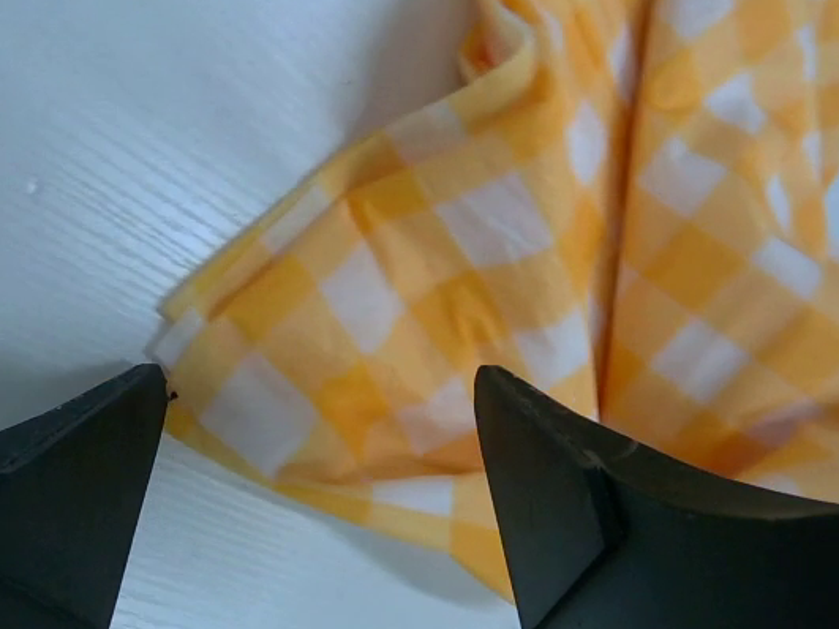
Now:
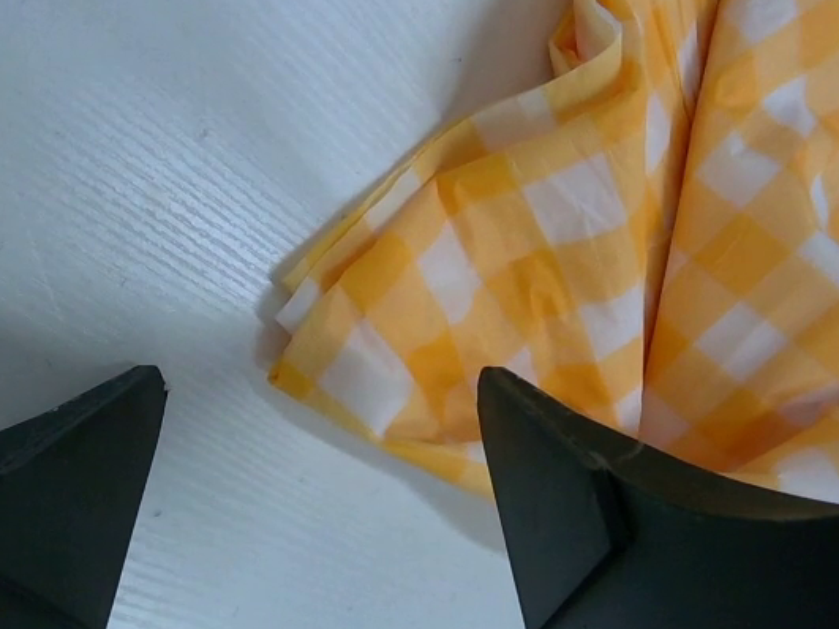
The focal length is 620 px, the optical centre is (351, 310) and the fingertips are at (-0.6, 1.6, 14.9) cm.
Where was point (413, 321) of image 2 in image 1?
[317, 351]
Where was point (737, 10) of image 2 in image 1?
[667, 6]
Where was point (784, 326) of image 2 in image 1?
[744, 341]
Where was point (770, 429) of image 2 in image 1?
[740, 451]
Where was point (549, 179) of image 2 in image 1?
[462, 198]
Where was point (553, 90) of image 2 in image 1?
[460, 101]
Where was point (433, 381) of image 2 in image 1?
[348, 416]
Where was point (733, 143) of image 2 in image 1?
[675, 147]
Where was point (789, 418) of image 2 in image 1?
[759, 438]
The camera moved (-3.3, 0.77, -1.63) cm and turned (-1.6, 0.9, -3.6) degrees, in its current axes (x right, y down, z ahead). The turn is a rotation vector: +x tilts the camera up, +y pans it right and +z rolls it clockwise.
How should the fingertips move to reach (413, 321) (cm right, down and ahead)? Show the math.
In image 1: (317, 351)
Lens distortion: small
Without the rotation = (317, 351) rotated by (1.6, -0.9, 3.6) degrees = (305, 331)
Shift in x = 305 - 413 = -108 px
Pixels from centre = 305 - 351 = -46 px
Depth = (focal length * move right - pixels from centre * move ahead) / shift = (620 * (-3.3) - (-46) * (-1.63)) / (-108) = (-2046 - 74.98) / (-108) = -2120.98 / (-108) = 19.6 cm
Right of the camera = (x - centre x) * depth / focal length = (413 - 351) * 19.6 / 620 = 2.0 cm
Down from the camera = (y - centre y) * depth / focal length = (321 - 310) * 19.6 / 620 = 0.3 cm
Offset = (right, down, depth) - fingertips = (2.0, 0.3, 19.6) - (-0.6, 1.6, 14.9) = (2.6, -1.3, 4.7) cm
Between the fingers? no
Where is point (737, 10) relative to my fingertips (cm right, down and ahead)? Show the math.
In image 1: (667, 6)
Lens distortion: small
Without the rotation = (667, 6) rotated by (1.6, -0.9, 3.6) degrees = (678, 7)
Shift in x = 678 - 737 = -59 px
Pixels from centre = 678 - 351 = 327 px
Depth = (focal length * move right - pixels from centre * move ahead) / shift = (620 * (-3.3) - 327 * (-1.63)) / (-59) = (-2046 - (-533.01)) / (-59) = -1512.99 / (-59) = 25.6 cm
Right of the camera ~ 16.2 cm
Down from the camera ~ -12.6 cm
Offset = (right, down, depth) - fingertips = (16.2, -12.6, 25.6) - (-0.6, 1.6, 14.9) = (16.8, -14.2, 10.7) cm
Between the fingers? no
